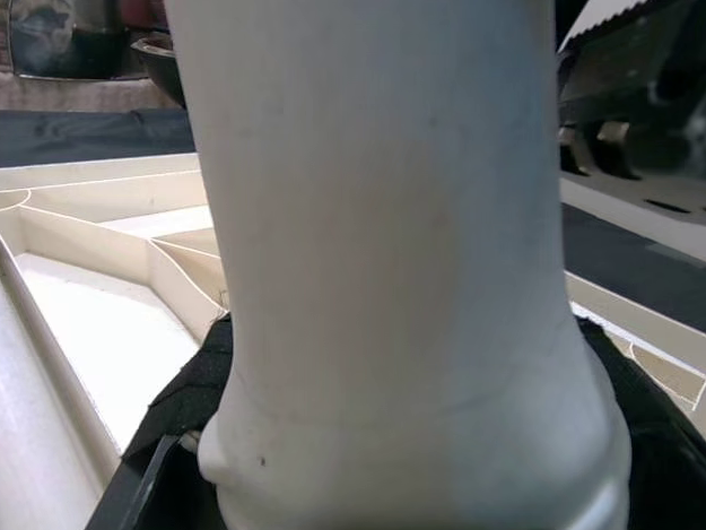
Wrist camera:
The leg near (390, 223) has a depth from the camera of 60 millimeters.
The distance from the camera to the point at (306, 150) is 61 millimeters.
In camera coordinates, the point at (25, 63) has a depth of 855 millimeters.
From the lens, the point at (450, 326) is about 62 millimeters away.
From the viewpoint of this photo, the point at (481, 346) is 63 millimeters away.
Looking through the camera, the point at (223, 118) is about 64 millimeters away.
